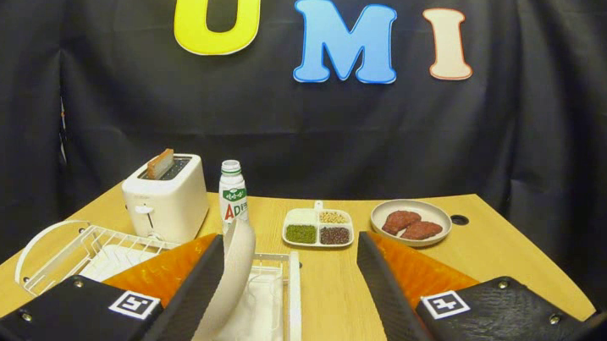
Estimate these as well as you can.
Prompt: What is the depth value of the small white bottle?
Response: 510mm

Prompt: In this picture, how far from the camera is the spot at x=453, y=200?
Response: 725mm

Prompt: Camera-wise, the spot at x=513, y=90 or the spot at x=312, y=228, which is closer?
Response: the spot at x=312, y=228

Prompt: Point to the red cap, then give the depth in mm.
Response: not in this picture

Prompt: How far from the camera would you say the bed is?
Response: bed not found

